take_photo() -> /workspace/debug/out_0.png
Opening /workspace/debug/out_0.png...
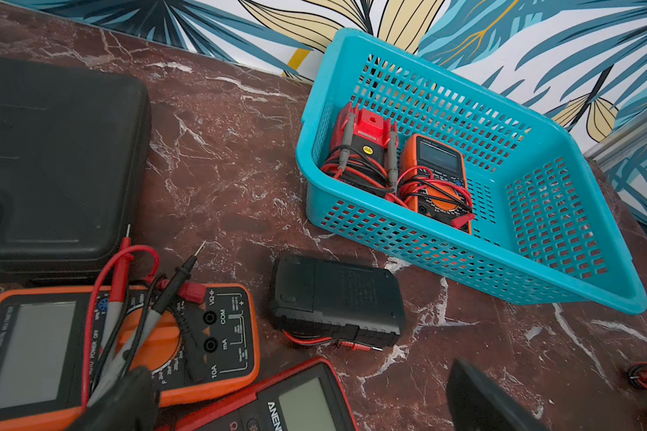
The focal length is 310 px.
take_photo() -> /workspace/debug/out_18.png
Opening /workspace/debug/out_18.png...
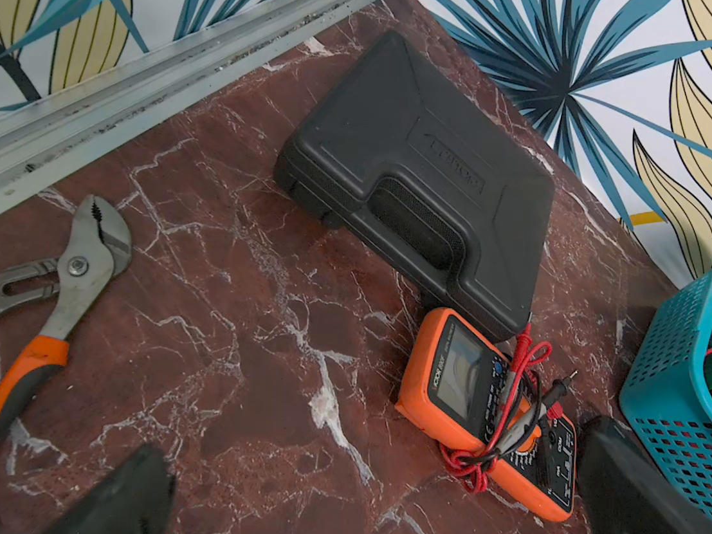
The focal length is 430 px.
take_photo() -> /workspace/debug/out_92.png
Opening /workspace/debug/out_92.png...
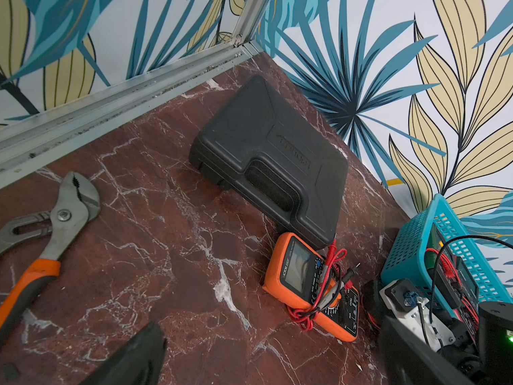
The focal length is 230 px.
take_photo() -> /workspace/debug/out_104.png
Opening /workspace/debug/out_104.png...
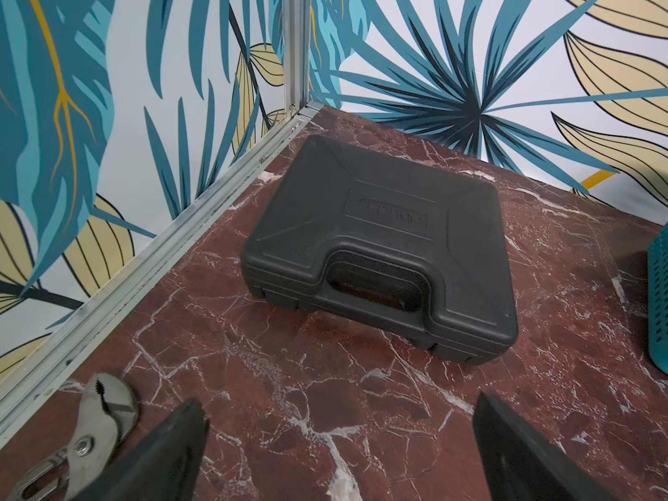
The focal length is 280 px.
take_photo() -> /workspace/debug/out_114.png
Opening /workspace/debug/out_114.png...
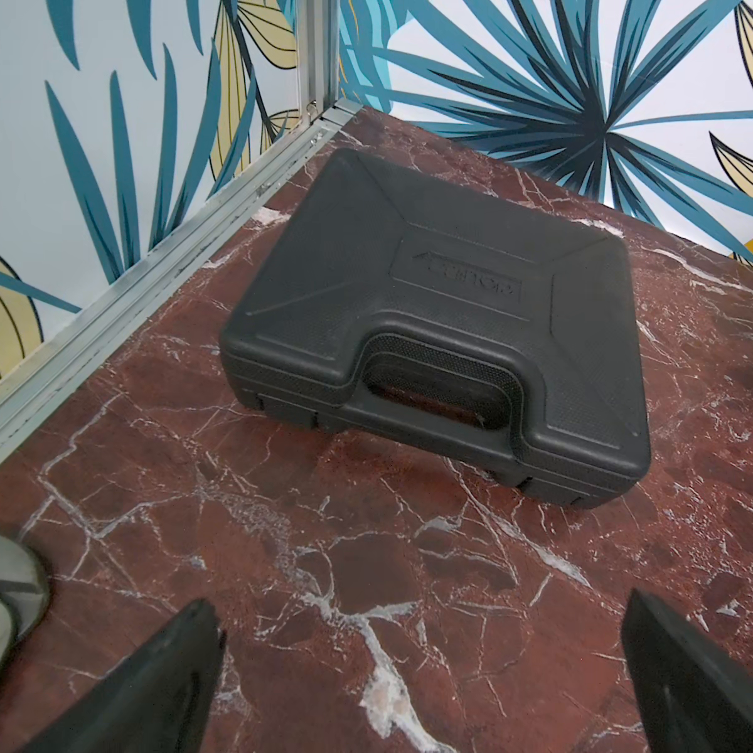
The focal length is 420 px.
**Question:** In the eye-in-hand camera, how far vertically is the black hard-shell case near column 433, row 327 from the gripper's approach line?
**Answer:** Up: 0.5 centimetres.

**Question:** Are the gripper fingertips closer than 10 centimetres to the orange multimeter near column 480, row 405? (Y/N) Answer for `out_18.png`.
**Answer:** N.

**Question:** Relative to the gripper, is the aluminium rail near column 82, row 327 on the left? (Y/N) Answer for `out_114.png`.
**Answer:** Y.

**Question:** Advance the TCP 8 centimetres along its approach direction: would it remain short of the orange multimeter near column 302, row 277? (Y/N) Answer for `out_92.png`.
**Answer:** Y.

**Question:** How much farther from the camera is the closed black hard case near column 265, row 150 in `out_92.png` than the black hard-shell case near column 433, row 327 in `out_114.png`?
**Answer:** 8.6 centimetres.

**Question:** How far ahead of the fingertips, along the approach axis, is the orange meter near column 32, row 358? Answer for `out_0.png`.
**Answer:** ~6.4 centimetres.

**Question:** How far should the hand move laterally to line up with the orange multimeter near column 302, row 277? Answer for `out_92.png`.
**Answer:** Right: 4.0 centimetres.

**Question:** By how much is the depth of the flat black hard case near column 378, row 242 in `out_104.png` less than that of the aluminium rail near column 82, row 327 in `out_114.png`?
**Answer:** 6.5 centimetres.

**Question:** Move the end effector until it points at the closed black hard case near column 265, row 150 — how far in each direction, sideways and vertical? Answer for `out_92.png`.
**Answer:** Left: 1.0 centimetres and up: 0.4 centimetres.

